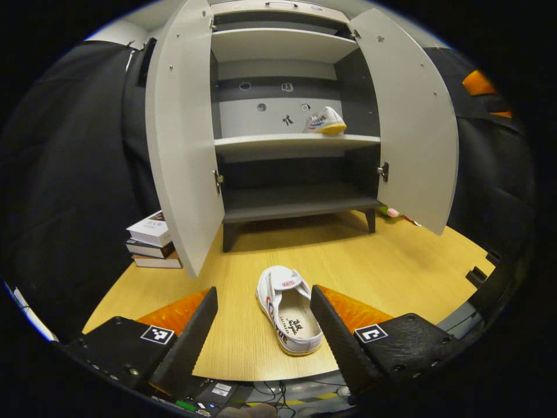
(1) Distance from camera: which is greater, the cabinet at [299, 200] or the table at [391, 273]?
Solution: The cabinet.
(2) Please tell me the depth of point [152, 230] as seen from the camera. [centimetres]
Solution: 40.1 centimetres or so.
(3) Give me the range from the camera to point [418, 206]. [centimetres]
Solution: Close to 33.6 centimetres.
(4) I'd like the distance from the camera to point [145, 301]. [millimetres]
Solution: Roughly 288 millimetres from the viewpoint.
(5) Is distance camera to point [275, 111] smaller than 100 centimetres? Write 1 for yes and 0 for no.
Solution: 1
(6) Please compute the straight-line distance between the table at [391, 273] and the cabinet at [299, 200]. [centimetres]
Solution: Somewhere around 32.3 centimetres.
